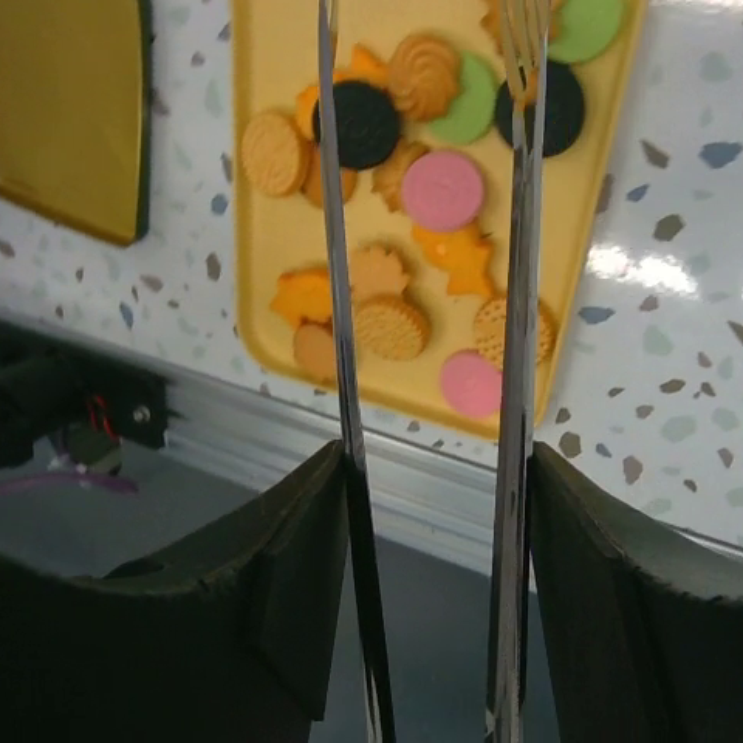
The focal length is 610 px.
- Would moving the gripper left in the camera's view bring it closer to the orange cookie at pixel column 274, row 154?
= yes
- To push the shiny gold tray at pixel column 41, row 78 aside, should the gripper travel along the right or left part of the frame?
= left
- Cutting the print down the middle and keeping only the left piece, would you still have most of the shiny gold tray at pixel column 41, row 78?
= yes
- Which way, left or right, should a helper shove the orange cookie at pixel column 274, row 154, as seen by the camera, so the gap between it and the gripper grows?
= left
